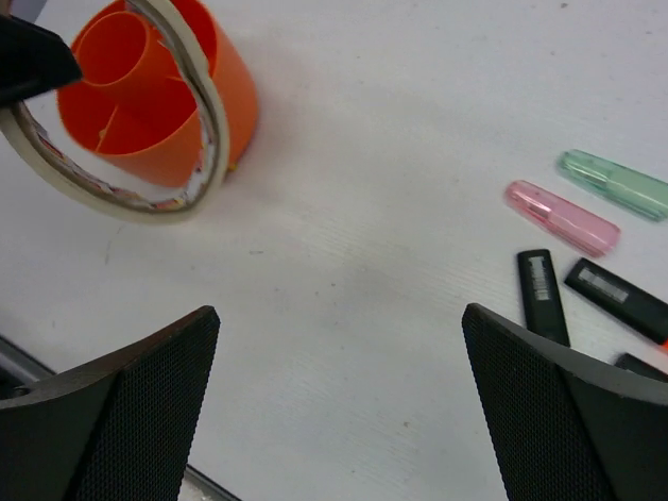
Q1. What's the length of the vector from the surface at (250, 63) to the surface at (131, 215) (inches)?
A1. approximately 11.8 in

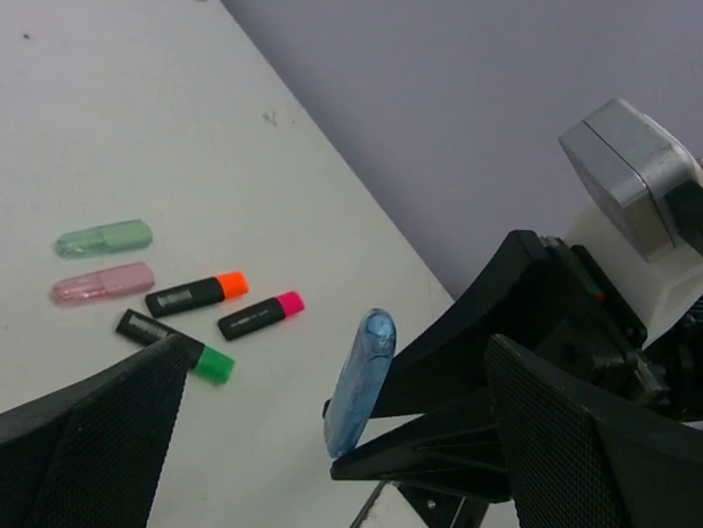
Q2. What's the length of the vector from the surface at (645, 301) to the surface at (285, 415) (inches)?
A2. approximately 15.1 in

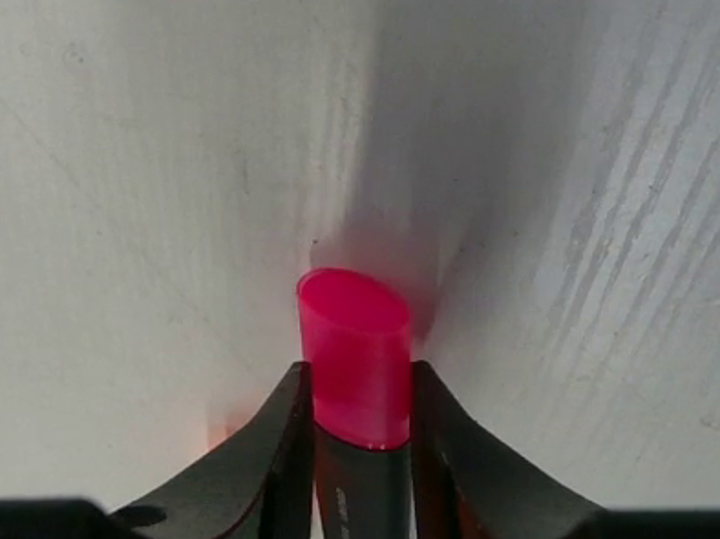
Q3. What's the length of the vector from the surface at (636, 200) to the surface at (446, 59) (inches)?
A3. approximately 1.6 in

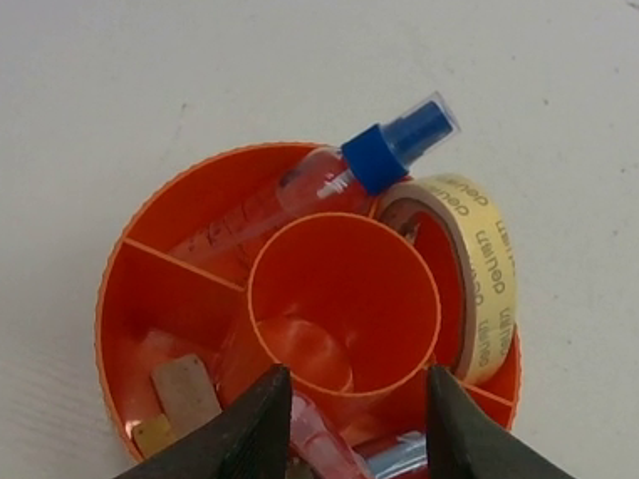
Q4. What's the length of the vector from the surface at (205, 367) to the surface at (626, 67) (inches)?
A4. approximately 15.5 in

